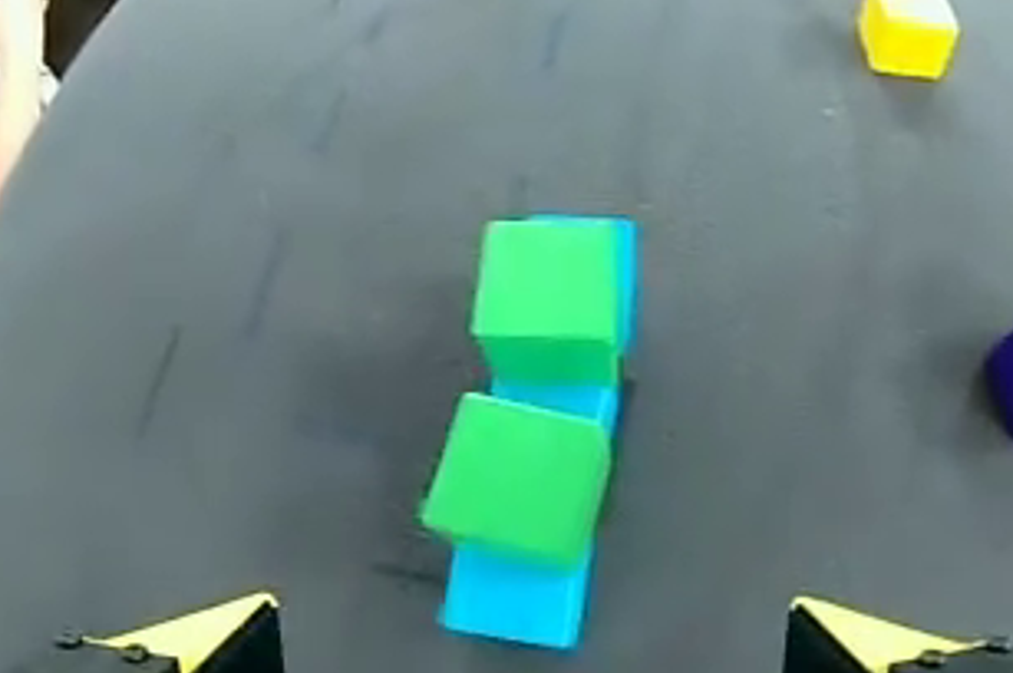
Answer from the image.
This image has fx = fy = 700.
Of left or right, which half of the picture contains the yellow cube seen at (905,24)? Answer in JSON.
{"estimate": "right"}
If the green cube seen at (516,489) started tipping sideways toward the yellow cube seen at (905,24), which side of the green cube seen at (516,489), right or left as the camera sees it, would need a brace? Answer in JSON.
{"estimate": "right"}
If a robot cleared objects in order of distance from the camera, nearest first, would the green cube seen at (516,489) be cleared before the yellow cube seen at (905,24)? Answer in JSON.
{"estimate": "yes"}
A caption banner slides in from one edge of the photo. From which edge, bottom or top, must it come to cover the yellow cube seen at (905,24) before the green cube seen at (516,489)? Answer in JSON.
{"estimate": "top"}
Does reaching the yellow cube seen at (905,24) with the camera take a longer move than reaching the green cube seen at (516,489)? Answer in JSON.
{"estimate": "yes"}
